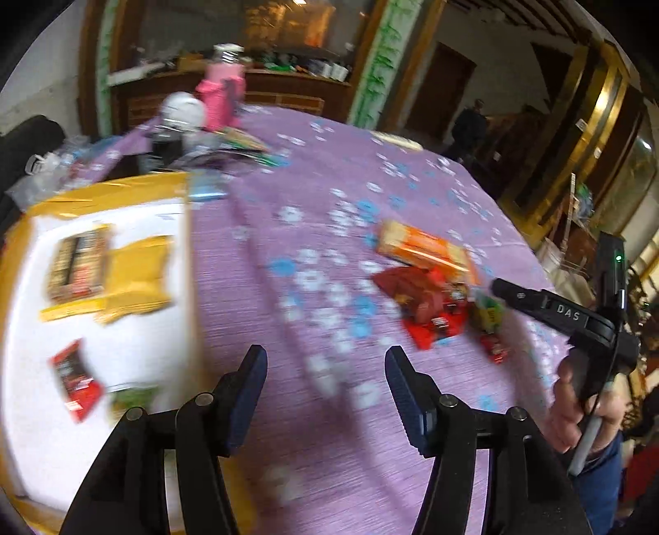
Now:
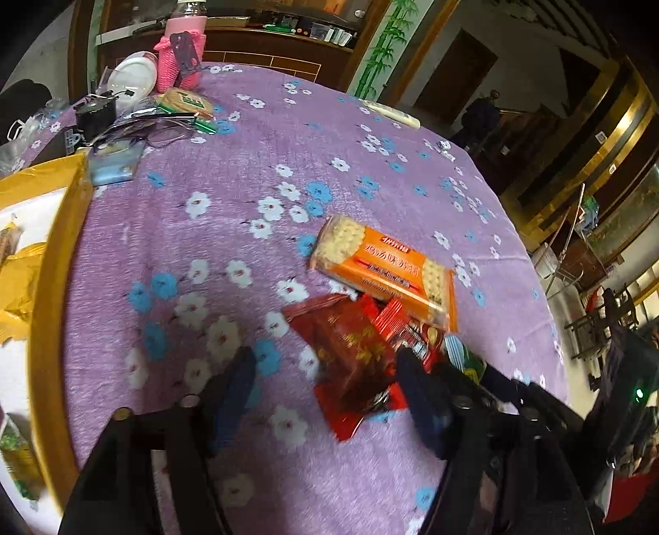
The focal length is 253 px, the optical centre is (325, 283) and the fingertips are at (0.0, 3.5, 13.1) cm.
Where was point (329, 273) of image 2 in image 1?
[391, 255]
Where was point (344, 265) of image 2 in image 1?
[402, 248]
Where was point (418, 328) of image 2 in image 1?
[454, 283]
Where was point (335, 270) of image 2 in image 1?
[395, 251]
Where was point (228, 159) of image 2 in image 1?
[298, 185]
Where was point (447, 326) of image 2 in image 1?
[471, 282]
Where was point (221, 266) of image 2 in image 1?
[322, 252]
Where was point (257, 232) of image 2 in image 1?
[338, 232]
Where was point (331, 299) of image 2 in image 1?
[398, 268]
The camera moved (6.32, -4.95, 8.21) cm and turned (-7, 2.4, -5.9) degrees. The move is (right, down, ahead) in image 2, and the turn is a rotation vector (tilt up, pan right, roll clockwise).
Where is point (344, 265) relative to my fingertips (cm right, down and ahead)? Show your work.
Match in image 1: (402, 248)
Lens distortion: too large to triangulate
Depth by eye: about 17.4 cm
Right of the camera = (x - centre x) * depth / focal length = (344 - 325) * 17.4 / 253 = 1.3 cm
Down from the camera = (y - centre y) * depth / focal length = (265 - 283) * 17.4 / 253 = -1.2 cm
Offset = (right, down, depth) - fingertips = (1.3, -1.2, 17.4) - (0.0, 3.5, 13.1) = (1.3, -4.7, 4.3) cm
Is that point where the fingertips would close? no
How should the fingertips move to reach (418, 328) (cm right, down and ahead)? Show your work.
Match in image 1: (454, 283)
Lens distortion: small
With the camera's turn undone = (454, 283) rotated by (7, -2.4, 5.9) degrees = (442, 265)
Shift in y = 265 - 328 = -63 px
Pixels from centre = 265 - 283 = -18 px
Depth = (focal length * move down - pixels from centre * move ahead) / shift = (253 * (-4.95) - (-18) * 8.21) / (-63) = (-1252.35 - (-147.78)) / (-63) = -1104.57 / (-63) = 17.5 cm
Right of the camera: about 6.8 cm
Down from the camera: about 3.2 cm
Offset = (right, down, depth) - fingertips = (6.8, 3.2, 17.5) - (0.0, 3.5, 13.1) = (6.8, -0.3, 4.4) cm
Is that point where the fingertips would close? no
